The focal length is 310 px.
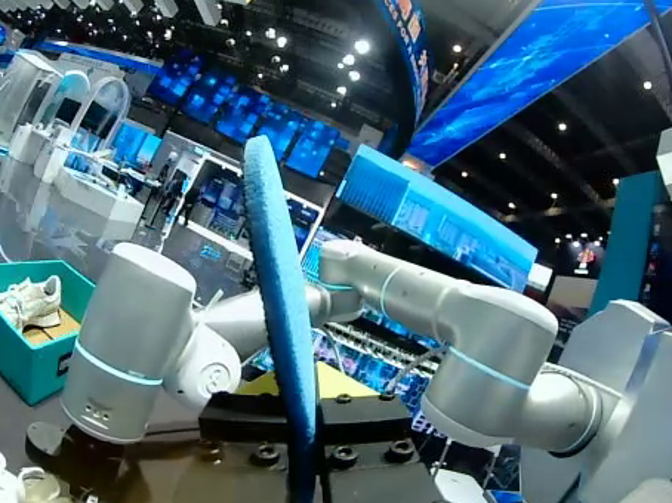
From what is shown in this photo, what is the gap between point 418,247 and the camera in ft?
8.24

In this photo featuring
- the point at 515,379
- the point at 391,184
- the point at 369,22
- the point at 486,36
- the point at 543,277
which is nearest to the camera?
the point at 515,379

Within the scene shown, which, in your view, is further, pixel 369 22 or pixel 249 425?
pixel 369 22

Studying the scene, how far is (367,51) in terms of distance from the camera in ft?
14.88

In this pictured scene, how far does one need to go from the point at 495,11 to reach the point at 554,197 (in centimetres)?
447.5

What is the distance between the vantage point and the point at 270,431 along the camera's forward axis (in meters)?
0.07

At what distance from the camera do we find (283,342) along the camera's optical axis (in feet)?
0.25

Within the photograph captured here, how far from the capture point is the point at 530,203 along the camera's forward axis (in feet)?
21.02

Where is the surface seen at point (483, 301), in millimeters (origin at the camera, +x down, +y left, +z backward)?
(55, -164, -318)

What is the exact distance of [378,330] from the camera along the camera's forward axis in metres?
2.45

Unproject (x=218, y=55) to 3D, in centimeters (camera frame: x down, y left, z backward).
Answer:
(-464.6, 271.6, -596.9)

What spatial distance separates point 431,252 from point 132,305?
244.7cm

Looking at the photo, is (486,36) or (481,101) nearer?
(486,36)

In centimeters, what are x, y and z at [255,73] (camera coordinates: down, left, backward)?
(-410.9, 180.8, -620.6)

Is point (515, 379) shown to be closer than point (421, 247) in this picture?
Yes

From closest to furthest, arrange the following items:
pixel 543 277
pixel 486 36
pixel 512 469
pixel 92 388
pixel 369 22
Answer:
1. pixel 92 388
2. pixel 512 469
3. pixel 486 36
4. pixel 369 22
5. pixel 543 277

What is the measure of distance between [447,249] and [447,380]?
2222mm

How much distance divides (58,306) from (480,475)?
2215 mm

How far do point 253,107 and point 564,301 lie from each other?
8035mm

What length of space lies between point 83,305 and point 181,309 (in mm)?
688

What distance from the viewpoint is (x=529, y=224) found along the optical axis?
6471mm

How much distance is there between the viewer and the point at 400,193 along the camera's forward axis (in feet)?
7.63

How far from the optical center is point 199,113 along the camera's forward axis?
6.12 meters
